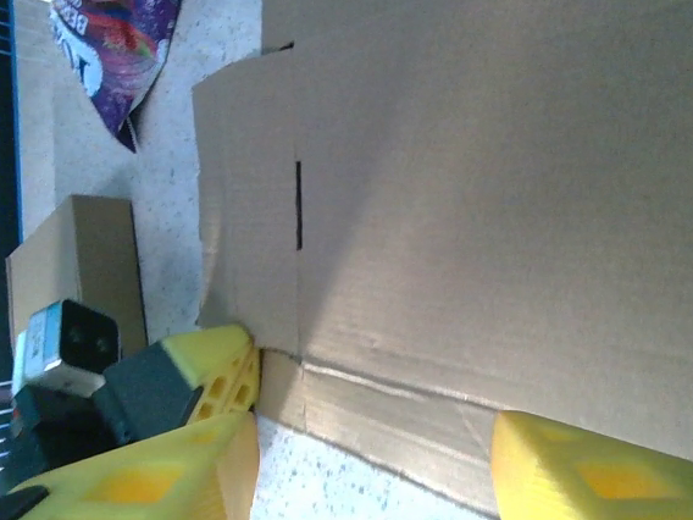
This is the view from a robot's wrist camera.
Going 5cm along the direction the fingers point: short of the box at pixel (524,169) still?
Answer:
yes
Tell me whether the box at pixel (524,169) is left or right of the end effector. Tell me briefly.
Answer:
The box at pixel (524,169) is positioned to the gripper's right.
